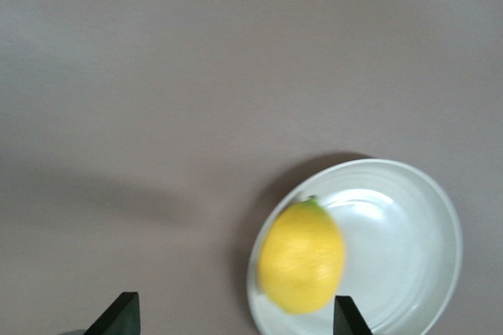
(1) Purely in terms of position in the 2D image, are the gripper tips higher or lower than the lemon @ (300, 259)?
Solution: In the 2D image, the gripper tips appear lower than the lemon @ (300, 259).
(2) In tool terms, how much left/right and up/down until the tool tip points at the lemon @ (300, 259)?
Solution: Shift it 1.6 in right and 0.2 in up.
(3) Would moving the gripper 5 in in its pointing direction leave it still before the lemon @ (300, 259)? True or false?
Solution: False
